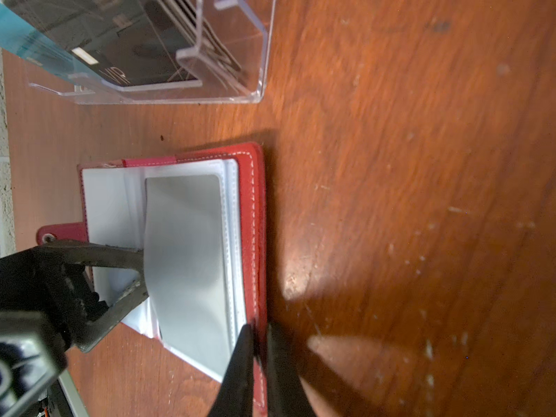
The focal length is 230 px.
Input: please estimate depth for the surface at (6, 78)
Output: about 13.4 in
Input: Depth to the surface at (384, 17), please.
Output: about 2.6 in
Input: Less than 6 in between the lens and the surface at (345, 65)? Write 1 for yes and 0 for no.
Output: 1
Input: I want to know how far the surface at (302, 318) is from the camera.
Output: about 3.5 in
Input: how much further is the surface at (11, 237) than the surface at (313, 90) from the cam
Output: about 15.3 in
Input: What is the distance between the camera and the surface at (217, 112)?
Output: about 4.0 in
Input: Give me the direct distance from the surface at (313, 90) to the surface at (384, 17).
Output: about 1.0 in
